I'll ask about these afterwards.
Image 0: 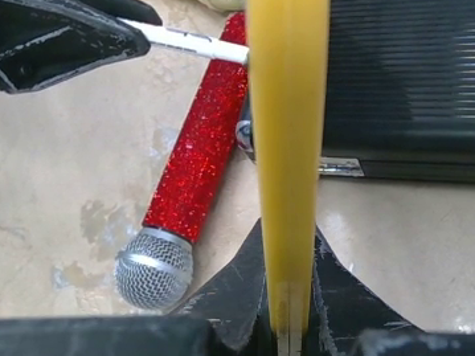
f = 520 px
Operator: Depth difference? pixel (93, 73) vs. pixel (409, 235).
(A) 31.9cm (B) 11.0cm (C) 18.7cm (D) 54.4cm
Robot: (C)
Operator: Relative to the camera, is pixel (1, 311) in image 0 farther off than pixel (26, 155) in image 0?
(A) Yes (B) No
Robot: (B)
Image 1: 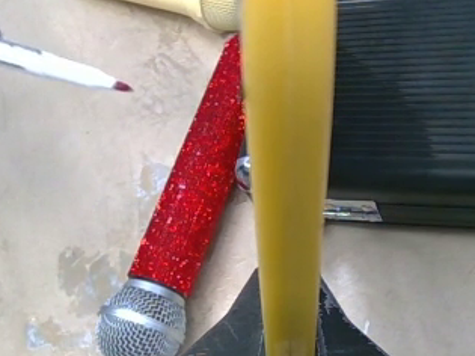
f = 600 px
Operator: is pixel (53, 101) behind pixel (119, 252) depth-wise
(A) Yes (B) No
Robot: (A)
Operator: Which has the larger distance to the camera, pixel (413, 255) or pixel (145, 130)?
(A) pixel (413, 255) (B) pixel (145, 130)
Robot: (B)
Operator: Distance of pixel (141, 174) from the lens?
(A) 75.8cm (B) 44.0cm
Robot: (B)
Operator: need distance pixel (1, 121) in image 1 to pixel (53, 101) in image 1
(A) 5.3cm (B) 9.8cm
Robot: (A)
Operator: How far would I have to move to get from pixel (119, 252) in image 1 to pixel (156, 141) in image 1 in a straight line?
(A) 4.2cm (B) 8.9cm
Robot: (B)
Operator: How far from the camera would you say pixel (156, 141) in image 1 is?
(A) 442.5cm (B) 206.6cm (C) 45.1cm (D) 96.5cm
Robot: (C)
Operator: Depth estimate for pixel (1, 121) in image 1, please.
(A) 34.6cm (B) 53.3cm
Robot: (B)
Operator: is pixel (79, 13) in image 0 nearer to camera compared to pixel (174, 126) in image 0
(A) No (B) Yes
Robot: (B)
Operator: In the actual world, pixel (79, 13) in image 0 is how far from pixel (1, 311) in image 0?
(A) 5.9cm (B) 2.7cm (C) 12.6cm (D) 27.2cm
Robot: (D)
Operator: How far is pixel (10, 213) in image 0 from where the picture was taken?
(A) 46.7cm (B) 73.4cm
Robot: (A)
